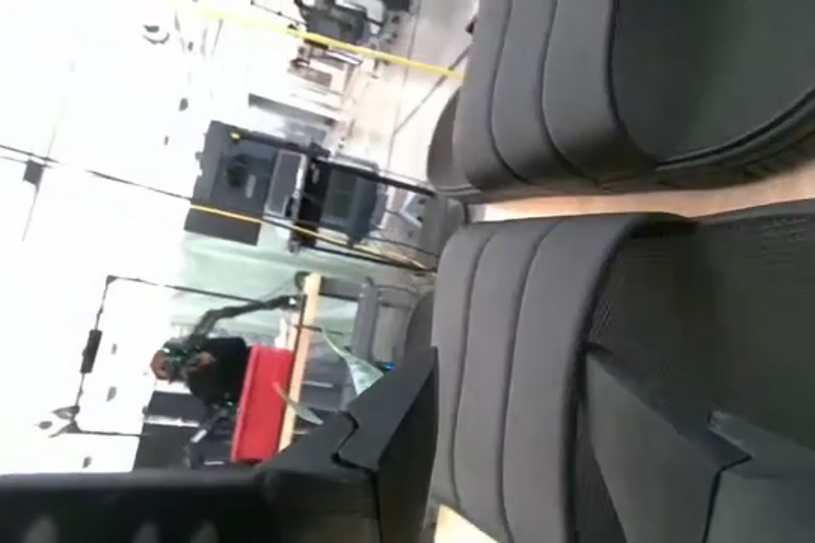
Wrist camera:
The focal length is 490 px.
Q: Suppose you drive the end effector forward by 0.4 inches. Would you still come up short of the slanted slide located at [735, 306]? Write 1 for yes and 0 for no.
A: 1
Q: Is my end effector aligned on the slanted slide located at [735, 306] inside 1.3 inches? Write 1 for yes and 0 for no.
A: 0
